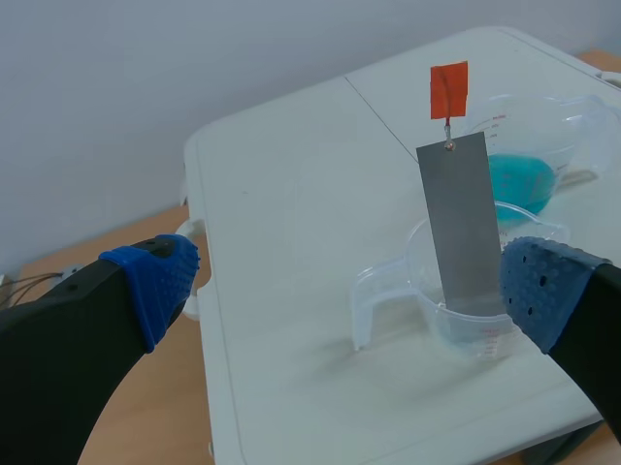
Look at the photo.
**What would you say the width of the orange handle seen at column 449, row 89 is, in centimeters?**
It's about 2.1 centimeters across.

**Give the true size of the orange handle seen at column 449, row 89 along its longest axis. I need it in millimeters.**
Best guess, 31 millimeters.

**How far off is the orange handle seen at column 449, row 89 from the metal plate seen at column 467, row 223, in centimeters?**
Around 9.0 centimeters.

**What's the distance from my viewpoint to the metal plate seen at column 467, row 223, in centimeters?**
Estimated at 26.1 centimeters.

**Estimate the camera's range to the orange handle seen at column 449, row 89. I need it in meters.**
It's about 0.224 meters away.

